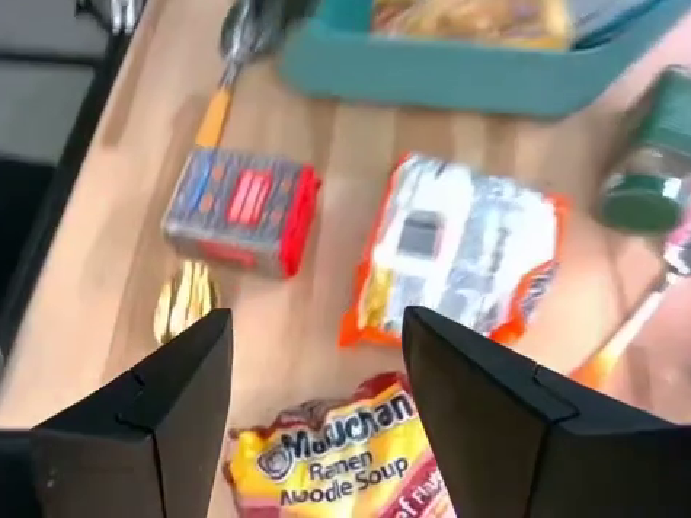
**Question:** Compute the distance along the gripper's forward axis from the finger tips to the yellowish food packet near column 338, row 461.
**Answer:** about 81mm

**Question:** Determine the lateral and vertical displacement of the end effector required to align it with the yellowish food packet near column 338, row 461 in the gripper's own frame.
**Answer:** right by 16mm and down by 117mm

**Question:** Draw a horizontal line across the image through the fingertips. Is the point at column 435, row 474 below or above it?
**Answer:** below

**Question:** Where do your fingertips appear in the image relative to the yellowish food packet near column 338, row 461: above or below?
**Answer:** above

